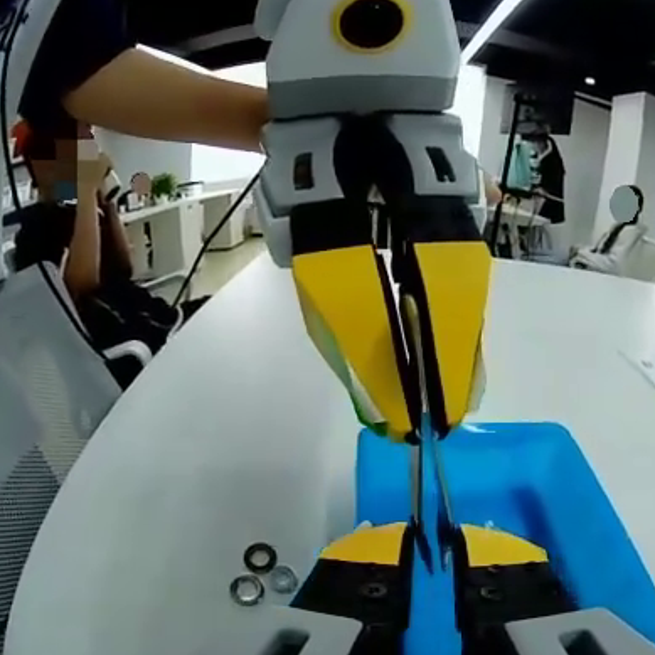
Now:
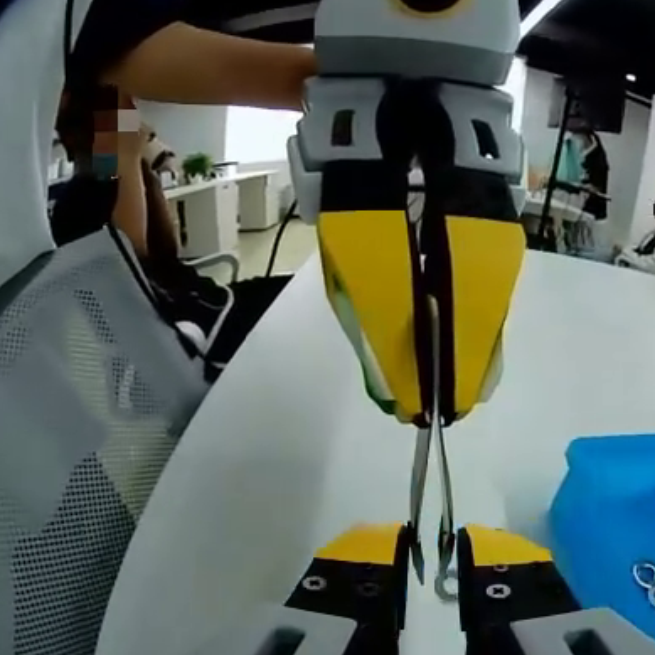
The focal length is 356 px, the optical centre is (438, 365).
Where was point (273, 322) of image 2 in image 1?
[185, 335]
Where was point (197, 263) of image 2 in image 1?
[152, 284]
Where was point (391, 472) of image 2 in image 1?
[237, 458]
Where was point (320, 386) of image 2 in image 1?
[204, 388]
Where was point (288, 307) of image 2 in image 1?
[201, 321]
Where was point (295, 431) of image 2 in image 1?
[174, 425]
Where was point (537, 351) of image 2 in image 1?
hidden
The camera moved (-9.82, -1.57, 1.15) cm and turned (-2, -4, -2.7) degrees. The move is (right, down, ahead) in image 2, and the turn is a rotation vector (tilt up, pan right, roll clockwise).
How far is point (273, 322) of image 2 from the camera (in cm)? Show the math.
In image 1: (185, 335)
Lens distortion: too large to triangulate
Depth by eye ≈ 35.7 cm
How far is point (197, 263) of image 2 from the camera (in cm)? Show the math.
In image 1: (152, 284)
Lens distortion: too large to triangulate
Depth by eye ≈ 91.6 cm
